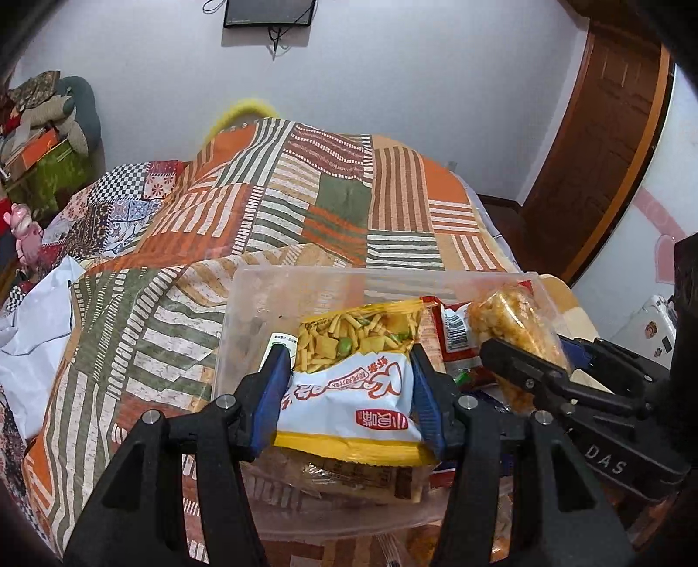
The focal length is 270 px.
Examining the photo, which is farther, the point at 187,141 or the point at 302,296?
the point at 187,141

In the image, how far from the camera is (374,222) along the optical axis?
49.1cm

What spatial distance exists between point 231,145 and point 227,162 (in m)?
0.096

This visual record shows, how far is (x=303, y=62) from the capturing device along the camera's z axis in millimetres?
951

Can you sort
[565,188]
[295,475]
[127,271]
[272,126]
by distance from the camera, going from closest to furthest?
[295,475], [127,271], [272,126], [565,188]

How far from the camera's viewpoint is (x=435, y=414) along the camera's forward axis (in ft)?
0.242

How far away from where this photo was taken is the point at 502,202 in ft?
6.383

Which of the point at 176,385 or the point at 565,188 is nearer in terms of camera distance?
the point at 176,385

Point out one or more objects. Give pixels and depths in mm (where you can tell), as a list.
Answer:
- yellow-and-white mixed-snack bag [349, 371]: 104 mm
- clear plastic bin [306, 279]
- wooden door [602, 144]

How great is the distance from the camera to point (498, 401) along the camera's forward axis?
5.65 inches

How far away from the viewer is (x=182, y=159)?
1.133 metres

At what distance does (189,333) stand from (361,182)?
431mm

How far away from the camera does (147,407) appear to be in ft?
0.474

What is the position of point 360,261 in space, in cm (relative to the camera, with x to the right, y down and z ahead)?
(1.6, -3.2, 40.8)

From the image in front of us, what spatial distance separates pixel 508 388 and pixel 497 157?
6.675 feet

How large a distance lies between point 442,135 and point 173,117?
1.544 meters

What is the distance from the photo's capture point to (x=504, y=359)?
0.388ft

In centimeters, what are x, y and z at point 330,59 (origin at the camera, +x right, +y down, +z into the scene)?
(-9.4, -108.0, 96.4)
